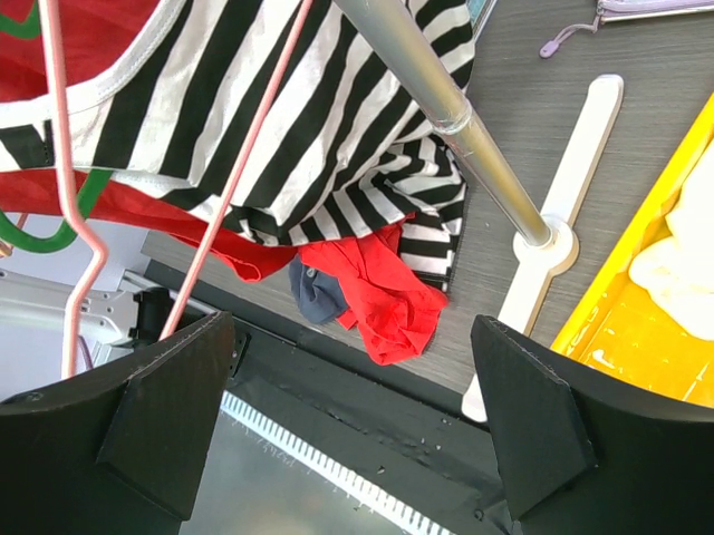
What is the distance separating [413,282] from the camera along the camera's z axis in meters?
0.46

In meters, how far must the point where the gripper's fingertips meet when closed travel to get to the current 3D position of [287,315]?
0.49

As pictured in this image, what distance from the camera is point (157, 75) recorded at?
10.28 inches

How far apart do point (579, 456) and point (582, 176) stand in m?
0.42

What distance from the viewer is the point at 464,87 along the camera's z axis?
0.42 metres

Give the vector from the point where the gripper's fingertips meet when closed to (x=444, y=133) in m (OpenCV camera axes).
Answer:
(0.053, -0.095, 0.103)

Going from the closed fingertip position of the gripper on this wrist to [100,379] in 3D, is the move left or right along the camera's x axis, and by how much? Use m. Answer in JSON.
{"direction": "left", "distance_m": 0.047}

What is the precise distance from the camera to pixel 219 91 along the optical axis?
11.42 inches

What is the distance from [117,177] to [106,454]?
272 millimetres

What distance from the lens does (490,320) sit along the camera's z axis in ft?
0.43

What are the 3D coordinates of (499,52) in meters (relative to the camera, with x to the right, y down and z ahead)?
(0.178, -0.272, 0.549)

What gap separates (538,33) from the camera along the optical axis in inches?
20.70

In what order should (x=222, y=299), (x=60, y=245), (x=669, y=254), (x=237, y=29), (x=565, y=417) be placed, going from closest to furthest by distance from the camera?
(x=565, y=417) → (x=237, y=29) → (x=60, y=245) → (x=669, y=254) → (x=222, y=299)

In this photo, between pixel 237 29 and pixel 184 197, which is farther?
pixel 184 197

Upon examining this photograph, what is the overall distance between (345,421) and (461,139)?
382 mm

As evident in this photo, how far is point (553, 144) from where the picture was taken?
478mm

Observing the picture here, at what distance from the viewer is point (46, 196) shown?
312 mm

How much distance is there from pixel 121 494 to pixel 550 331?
421 millimetres

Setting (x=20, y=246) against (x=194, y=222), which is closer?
(x=20, y=246)

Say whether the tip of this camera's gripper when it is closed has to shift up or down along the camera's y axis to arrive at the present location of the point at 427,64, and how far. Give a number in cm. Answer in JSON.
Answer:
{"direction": "up", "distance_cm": 11.5}

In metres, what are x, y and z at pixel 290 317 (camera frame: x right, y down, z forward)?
(-0.097, 0.071, 0.622)

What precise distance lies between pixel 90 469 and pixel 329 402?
0.49 m

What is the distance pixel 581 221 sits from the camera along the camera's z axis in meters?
0.44

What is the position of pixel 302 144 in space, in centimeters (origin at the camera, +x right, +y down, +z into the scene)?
(-4.1, -9.0, 32.0)

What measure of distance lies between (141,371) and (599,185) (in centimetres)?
46.9

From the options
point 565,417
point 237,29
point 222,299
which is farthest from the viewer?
point 222,299

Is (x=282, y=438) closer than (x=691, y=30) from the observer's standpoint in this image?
No
